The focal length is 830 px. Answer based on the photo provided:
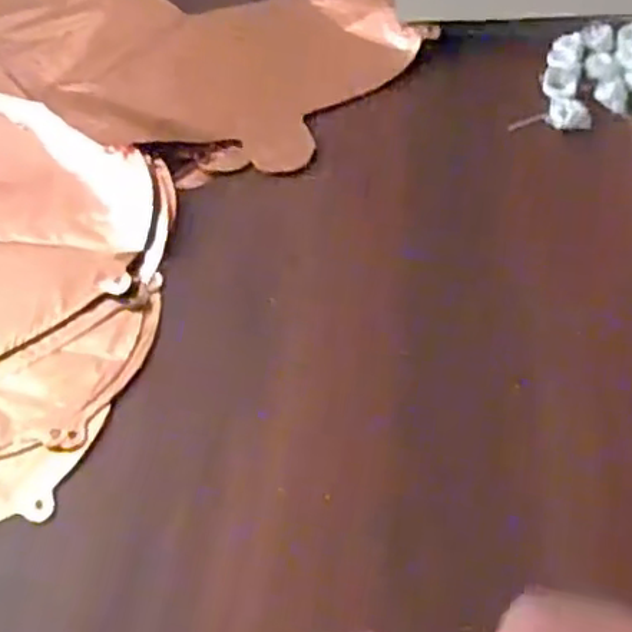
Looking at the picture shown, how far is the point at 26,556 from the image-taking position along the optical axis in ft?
1.25

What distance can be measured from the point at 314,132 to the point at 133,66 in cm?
15.4

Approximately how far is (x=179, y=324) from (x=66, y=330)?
0.201ft

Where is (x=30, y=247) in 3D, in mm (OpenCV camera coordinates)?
(-163, -40, 469)

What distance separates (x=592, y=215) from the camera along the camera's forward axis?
1.555 feet

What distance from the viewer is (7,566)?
0.38m

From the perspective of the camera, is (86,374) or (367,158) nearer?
(86,374)

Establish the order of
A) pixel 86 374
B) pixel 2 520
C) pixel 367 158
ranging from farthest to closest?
pixel 367 158, pixel 86 374, pixel 2 520

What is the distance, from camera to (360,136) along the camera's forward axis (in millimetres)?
506

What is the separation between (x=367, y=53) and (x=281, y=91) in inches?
2.51

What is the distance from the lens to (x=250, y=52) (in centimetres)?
55.6

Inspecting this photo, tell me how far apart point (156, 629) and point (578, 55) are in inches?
16.48

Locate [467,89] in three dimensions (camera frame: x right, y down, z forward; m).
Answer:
(0.097, -0.145, 0.517)

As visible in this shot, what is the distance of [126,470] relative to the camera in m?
0.40

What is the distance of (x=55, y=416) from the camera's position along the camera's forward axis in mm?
415

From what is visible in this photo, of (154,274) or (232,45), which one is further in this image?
(232,45)

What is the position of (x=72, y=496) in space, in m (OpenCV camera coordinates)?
(-0.114, 0.083, 0.395)

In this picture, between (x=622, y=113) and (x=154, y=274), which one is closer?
(x=154, y=274)

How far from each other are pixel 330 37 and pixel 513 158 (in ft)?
0.52

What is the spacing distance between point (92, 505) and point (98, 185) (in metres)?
0.19

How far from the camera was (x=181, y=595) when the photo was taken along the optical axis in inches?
14.62

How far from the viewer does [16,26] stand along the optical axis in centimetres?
59.2

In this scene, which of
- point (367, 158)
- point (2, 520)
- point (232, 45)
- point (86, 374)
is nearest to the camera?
point (2, 520)
